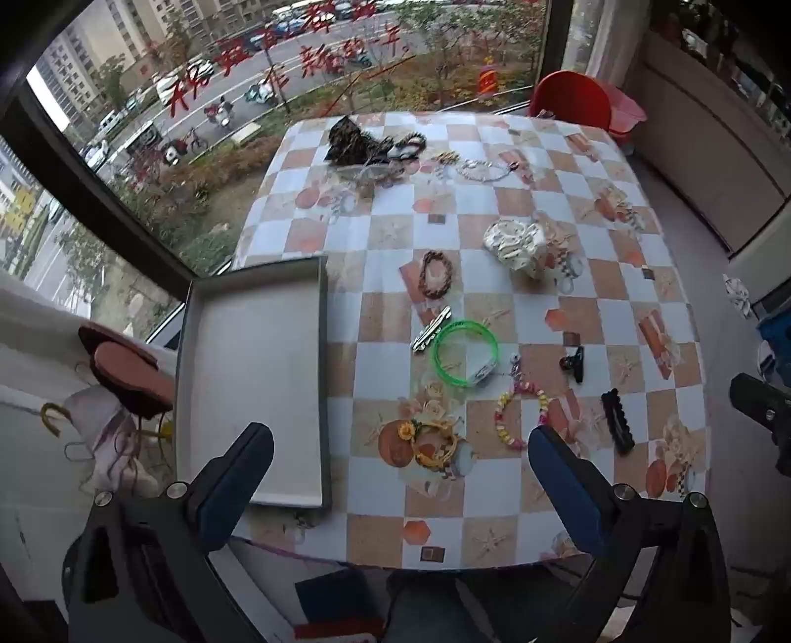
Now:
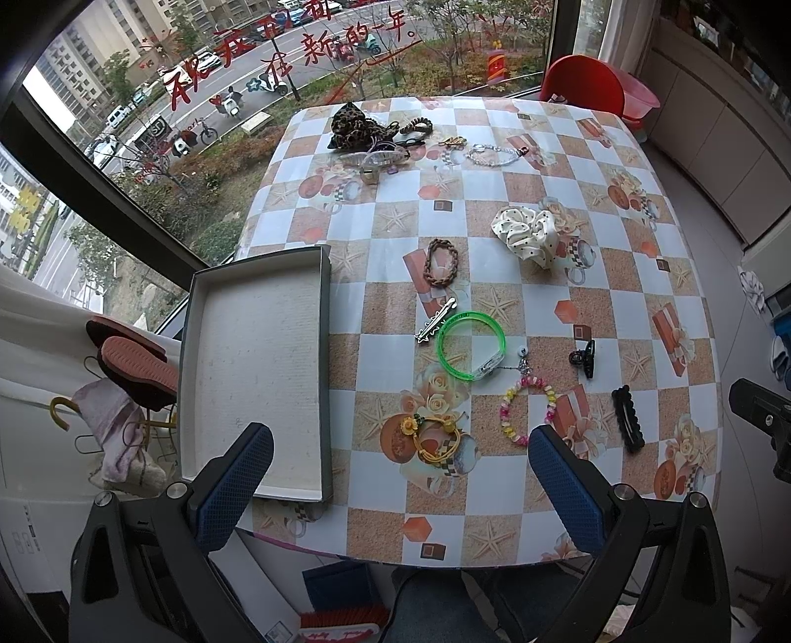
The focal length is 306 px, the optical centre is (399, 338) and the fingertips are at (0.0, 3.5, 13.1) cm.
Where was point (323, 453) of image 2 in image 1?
[322, 458]
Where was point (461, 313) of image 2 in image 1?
[455, 322]
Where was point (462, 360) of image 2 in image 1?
[456, 367]
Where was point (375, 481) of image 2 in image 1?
[374, 486]
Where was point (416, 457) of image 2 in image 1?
[413, 462]
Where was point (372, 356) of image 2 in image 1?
[369, 364]
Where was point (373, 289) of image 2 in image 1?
[369, 299]
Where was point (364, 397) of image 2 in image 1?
[362, 405]
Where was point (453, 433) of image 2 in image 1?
[450, 437]
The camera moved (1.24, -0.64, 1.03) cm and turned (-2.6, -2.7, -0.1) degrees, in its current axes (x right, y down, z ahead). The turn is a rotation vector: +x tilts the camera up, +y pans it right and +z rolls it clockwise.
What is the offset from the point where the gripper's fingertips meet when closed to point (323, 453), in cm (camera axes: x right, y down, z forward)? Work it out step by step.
Match in image 1: (322, 458)
Lens distortion: small
Without the rotation = (322, 458) rotated by (2.6, 2.7, 0.1) degrees = (338, 441)
Shift in x = 338 - 323 = 15 px
Pixels from centre = 338 - 399 = -61 px
Depth = (focal length * move right - pixels from centre * move ahead) / shift = (306 * 1.24 - (-61) * 1.03) / 15 = (379.44 - (-62.83)) / 15 = 442.27 / 15 = 29.5 cm
Right of the camera: about -7.9 cm
Down from the camera: about 11.9 cm
Offset = (right, down, depth) - fingertips = (-7.9, 11.9, 29.5) - (0.0, 3.5, 13.1) = (-7.9, 8.4, 16.4) cm
If I closed now, would that point be between the fingertips? no
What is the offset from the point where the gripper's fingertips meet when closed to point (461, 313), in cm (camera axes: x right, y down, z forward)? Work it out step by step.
Match in image 1: (455, 322)
Lens distortion: small
Without the rotation = (455, 322) rotated by (2.6, 2.7, 0.1) degrees = (470, 308)
Shift in x = 470 - 461 = 9 px, too small to triangulate
Depth: about 33.5 cm
Right of the camera = (x - centre x) * depth / focal length = (461 - 399) * 33.5 / 306 = 6.8 cm
Down from the camera = (y - centre y) * depth / focal length = (313 - 338) * 33.5 / 306 = -2.7 cm
Offset = (right, down, depth) - fingertips = (6.8, -2.7, 33.5) - (0.0, 3.5, 13.1) = (6.8, -6.2, 20.4) cm
If I closed now, would that point be between the fingertips? no
